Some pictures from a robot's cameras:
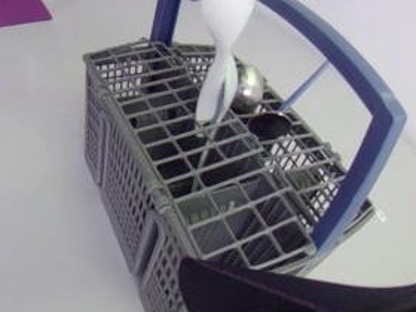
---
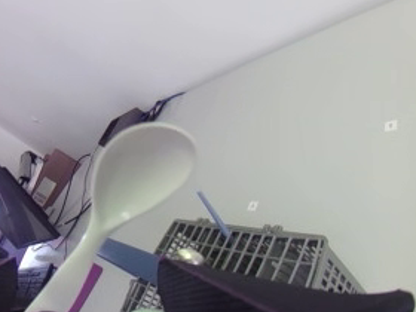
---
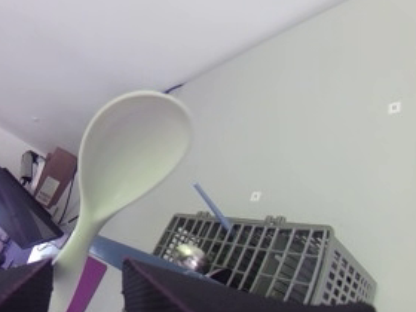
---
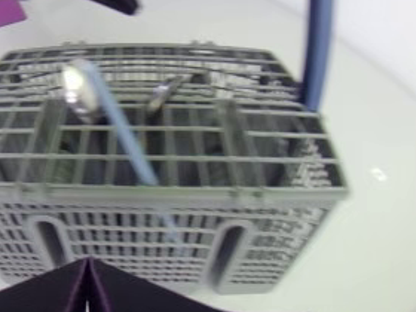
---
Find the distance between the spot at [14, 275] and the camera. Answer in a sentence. The camera is separated from the spot at [14, 275] by 0.194 metres.
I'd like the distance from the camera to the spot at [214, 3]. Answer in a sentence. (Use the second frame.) The camera sees the spot at [214, 3] at a depth of 0.681 metres.
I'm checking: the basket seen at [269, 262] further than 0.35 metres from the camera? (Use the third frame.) No
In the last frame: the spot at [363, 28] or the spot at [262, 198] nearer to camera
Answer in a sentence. The nearer to the camera, of the spot at [363, 28] and the spot at [262, 198], is the spot at [262, 198].
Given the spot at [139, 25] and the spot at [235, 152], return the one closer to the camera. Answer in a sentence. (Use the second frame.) Between the spot at [139, 25] and the spot at [235, 152], the lens is nearest to the spot at [235, 152].
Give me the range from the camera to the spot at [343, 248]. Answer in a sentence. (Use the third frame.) The distance between the camera and the spot at [343, 248] comes out to 0.227 metres.
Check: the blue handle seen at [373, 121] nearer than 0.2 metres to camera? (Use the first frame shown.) Yes
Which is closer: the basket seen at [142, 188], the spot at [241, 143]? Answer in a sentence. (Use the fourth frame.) Of the basket seen at [142, 188] and the spot at [241, 143], the shallower in depth is the basket seen at [142, 188].
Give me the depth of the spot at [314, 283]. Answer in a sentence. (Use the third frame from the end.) Seen from the camera, the spot at [314, 283] lies at a depth of 0.213 metres.
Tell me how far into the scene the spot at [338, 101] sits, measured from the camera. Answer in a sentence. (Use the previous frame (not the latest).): The spot at [338, 101] lies at roughly 0.451 metres from the camera.
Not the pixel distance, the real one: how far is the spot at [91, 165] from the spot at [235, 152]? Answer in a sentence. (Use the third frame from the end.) The distance of the spot at [91, 165] from the spot at [235, 152] is about 0.973 metres.
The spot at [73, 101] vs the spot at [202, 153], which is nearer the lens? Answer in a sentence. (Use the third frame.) Comparing how far the spot at [73, 101] and the spot at [202, 153] are from the camera, the nearer is the spot at [202, 153].
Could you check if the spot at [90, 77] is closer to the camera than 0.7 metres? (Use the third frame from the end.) No
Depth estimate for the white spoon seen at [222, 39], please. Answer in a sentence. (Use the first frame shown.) The white spoon seen at [222, 39] appears at a camera distance of 0.147 metres.
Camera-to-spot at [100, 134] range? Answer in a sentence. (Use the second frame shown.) The depth at the spot at [100, 134] is 1.623 metres.
